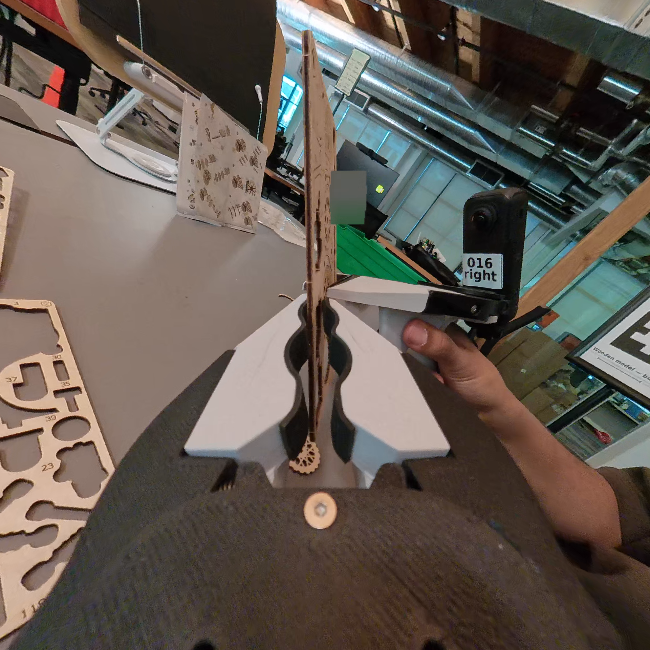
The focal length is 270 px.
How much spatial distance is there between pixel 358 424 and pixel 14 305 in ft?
0.724

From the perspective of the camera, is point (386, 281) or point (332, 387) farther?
point (332, 387)

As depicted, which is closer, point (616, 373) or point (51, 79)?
point (616, 373)

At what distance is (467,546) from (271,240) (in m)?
0.617

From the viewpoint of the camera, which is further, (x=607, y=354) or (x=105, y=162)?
(x=607, y=354)

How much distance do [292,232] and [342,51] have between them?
19.951ft

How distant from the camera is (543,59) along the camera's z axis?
128.99 inches

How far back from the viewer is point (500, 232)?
218mm

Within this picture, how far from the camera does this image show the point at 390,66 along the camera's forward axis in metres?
4.450

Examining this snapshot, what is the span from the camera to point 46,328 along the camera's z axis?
0.167 metres

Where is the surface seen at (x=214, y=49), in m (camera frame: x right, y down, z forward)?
(-0.166, -0.415, 0.410)

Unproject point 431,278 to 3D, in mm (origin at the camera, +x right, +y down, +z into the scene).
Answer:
(704, -309, 1797)

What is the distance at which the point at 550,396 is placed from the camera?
12.391 feet

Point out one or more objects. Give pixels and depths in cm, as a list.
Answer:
- grey counter [158,281]: 26.7 cm

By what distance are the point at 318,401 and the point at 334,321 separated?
0.049 m

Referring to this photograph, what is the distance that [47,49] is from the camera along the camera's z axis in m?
1.133

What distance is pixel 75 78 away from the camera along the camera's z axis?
1.352 metres

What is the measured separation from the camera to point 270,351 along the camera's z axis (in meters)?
0.095
